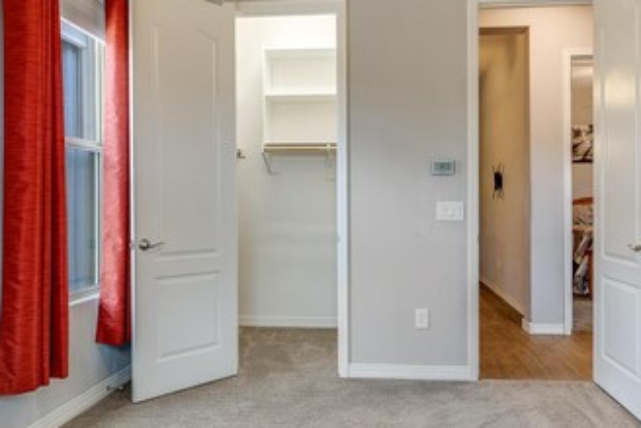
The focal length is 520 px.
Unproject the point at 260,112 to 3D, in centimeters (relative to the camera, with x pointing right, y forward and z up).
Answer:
(-49, 442, 86)

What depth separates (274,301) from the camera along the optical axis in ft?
14.8

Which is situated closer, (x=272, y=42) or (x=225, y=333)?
(x=225, y=333)

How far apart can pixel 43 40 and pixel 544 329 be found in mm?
3896

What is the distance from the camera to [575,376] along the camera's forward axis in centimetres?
311

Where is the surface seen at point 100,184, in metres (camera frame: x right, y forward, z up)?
(-1.22, 2.98, 0.16)

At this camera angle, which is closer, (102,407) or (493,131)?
(102,407)

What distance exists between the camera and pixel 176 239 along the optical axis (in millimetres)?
2974

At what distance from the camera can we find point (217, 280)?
3.16m

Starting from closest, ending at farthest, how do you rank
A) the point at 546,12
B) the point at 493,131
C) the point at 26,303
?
the point at 26,303, the point at 546,12, the point at 493,131

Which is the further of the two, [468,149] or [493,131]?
[493,131]

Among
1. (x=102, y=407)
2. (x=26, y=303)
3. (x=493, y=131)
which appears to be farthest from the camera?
(x=493, y=131)

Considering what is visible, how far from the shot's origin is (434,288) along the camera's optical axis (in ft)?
10.4

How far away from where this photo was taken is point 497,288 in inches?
221

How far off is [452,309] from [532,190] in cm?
162

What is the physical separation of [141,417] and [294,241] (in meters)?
2.07

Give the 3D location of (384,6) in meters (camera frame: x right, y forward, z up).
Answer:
(0.40, 3.16, 1.27)

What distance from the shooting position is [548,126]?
13.6 ft

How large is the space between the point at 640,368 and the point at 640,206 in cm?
79

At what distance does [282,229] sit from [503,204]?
7.81ft

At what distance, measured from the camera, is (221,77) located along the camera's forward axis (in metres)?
3.17

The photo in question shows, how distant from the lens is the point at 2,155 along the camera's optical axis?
2178mm

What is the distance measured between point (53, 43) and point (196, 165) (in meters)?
0.98
